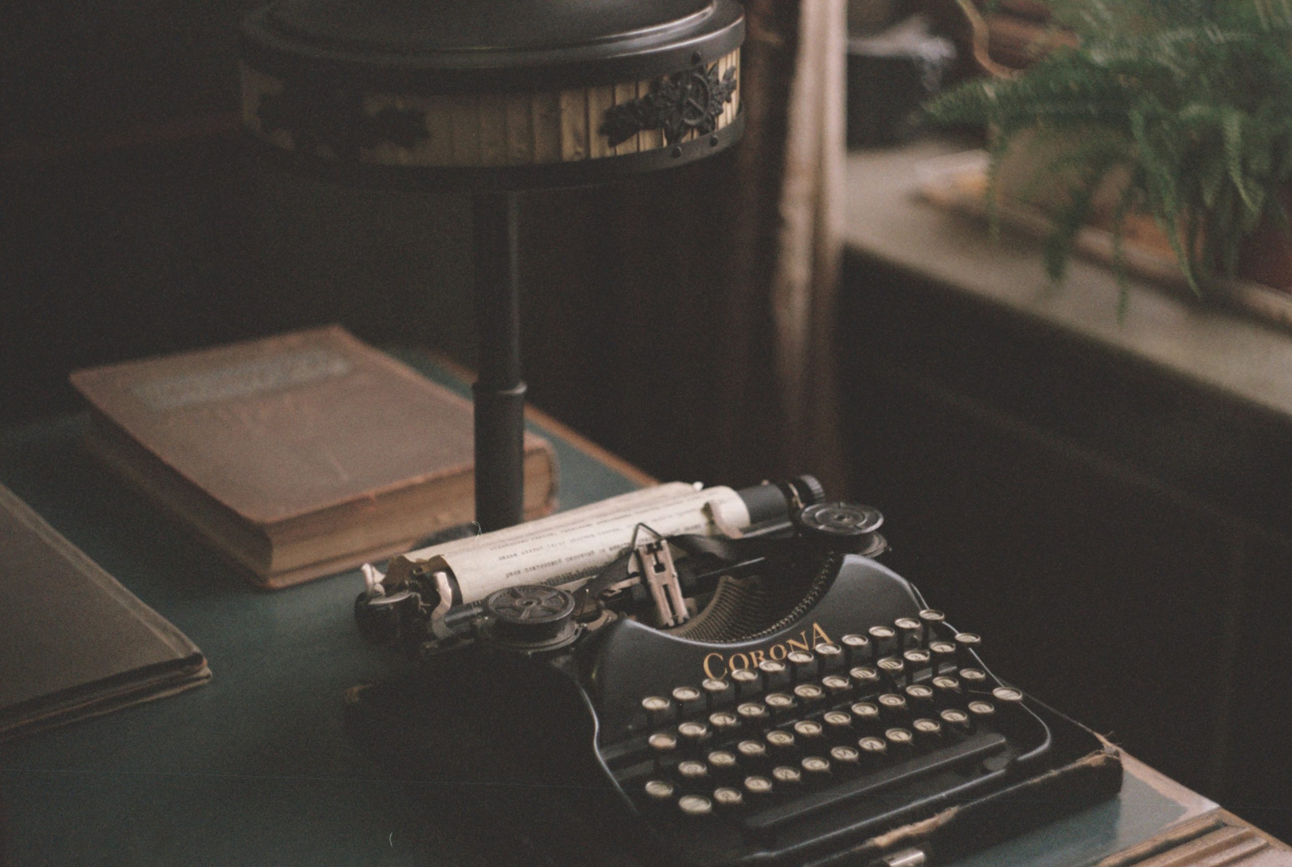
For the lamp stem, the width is 23 millimeters.
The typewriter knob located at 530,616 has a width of 47 millimeters.
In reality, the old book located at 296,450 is 178 millimeters wide.
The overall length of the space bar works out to 143 millimeters.
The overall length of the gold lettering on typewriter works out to 71 millimeters.
